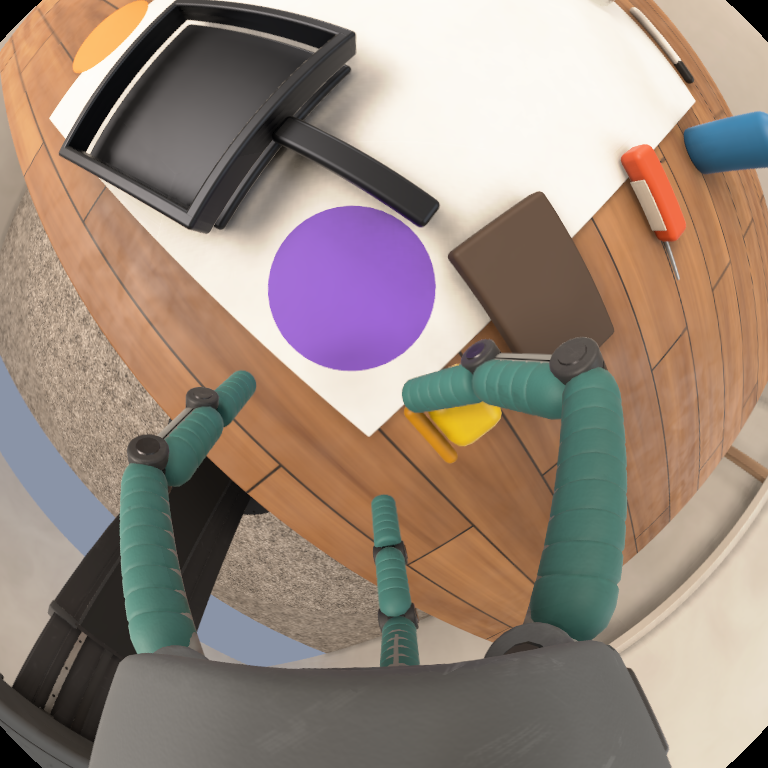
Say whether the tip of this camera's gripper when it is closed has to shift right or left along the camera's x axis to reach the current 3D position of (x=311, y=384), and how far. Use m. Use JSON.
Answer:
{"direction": "left", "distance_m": 0.037}

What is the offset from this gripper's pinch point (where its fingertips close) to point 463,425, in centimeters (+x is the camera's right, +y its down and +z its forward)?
(5.1, 0.1, -2.3)

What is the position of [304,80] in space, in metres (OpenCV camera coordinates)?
(-0.045, -0.171, 0.110)

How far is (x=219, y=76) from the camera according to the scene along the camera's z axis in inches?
4.76

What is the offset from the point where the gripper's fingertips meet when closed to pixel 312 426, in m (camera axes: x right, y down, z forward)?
(-0.039, 0.012, 0.056)

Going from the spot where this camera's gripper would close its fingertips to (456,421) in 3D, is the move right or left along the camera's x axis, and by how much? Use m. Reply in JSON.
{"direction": "right", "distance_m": 0.047}

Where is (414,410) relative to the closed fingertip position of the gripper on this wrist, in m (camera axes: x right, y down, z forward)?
(0.026, -0.007, -0.032)

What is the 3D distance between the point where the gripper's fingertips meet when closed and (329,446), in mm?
74

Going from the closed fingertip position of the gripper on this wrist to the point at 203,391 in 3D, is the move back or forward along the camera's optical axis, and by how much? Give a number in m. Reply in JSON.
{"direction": "back", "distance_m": 0.049}

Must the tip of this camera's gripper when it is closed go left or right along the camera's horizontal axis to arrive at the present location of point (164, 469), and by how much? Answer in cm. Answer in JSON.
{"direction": "left", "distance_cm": 5.6}

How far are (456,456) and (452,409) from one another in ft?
0.101

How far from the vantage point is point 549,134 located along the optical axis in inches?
6.24

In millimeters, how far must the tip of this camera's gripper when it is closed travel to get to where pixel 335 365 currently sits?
54

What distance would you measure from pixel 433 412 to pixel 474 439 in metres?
0.026

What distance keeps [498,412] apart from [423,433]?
38 mm

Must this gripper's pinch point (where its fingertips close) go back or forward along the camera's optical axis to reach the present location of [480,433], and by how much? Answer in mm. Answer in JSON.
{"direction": "back", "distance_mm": 20}

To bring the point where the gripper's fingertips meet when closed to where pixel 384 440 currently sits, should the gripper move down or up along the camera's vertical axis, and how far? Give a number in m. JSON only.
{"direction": "down", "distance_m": 0.024}

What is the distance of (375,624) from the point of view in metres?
1.502

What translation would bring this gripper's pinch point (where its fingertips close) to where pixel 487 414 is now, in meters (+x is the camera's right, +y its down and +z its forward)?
(0.062, -0.004, -0.024)

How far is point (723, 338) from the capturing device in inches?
9.03
